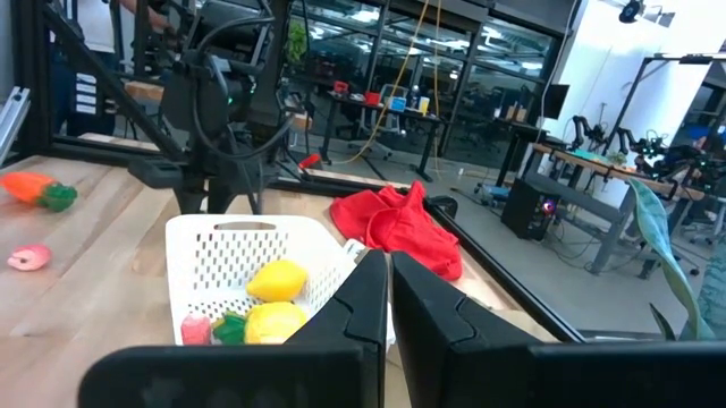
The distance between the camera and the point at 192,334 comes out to 28.8 cm.
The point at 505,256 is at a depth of 308.9 cm.
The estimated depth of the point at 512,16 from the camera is 432.3 cm.
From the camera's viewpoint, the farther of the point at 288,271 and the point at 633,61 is the point at 633,61.
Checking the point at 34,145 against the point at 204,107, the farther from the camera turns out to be the point at 34,145.
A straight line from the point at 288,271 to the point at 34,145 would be 53.1 cm long.
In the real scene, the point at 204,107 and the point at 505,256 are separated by 308.7 cm, point to point.
